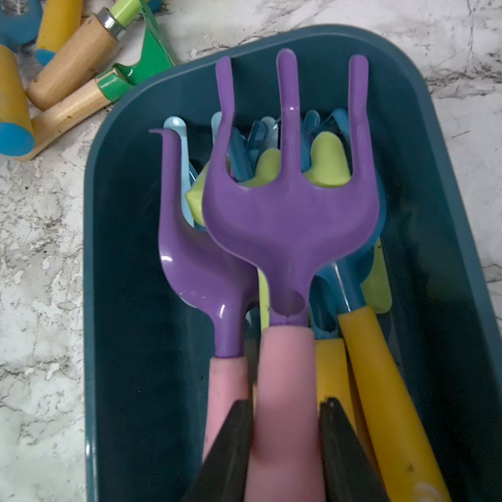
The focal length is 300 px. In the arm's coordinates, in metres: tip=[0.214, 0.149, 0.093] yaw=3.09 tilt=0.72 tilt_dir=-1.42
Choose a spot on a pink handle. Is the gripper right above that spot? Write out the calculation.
Pink handle: pixel (286, 391)
Spot straight below the gripper: (286, 419)
Error right in the image: about 0.002 m
Error up in the image: about 0.010 m
Image right, in the arm's axes = (cos(yaw), sin(yaw)) = (cos(3.09), sin(3.09)) = (-0.999, 0.052)
Image up, in the arm's axes = (-sin(yaw), cos(yaw)) = (-0.052, -0.999)
Move = error right * image right + error up * image up = 0.002 * (-0.999, 0.052) + 0.010 * (-0.052, -0.999) = (-0.003, -0.010) m
New position = tip + move = (0.214, 0.149) + (-0.003, -0.010) = (0.211, 0.139) m
Length of the move = sqrt((-0.003)^2 + (-0.010)^2) = 0.010 m
Lined up (within 0.02 m)? 0.010 < 0.02, so yes
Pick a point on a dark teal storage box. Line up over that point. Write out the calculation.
Dark teal storage box: pixel (92, 269)
Spot straight below the gripper: (286, 419)
Error right in the image: about -0.097 m
Error up in the image: about 0.051 m
Image right, in the arm's axes = (cos(yaw), sin(yaw)) = (cos(3.09), sin(3.09)) = (-0.999, 0.052)
Image up, in the arm's axes = (-sin(yaw), cos(yaw)) = (-0.052, -0.999)
Move = error right * image right + error up * image up = -0.097 * (-0.999, 0.052) + 0.051 * (-0.052, -0.999) = (0.094, -0.056) m
New position = tip + move = (0.214, 0.149) + (0.094, -0.056) = (0.308, 0.093) m
Length of the move = sqrt(0.094^2 + (-0.056)^2) = 0.109 m
Already lined up (within 0.02 m)? 0.109 >= 0.02, so no
